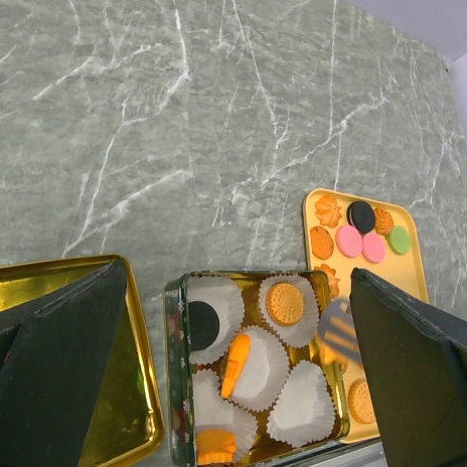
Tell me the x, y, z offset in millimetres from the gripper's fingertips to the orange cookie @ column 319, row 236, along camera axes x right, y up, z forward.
(93, 8, 358)
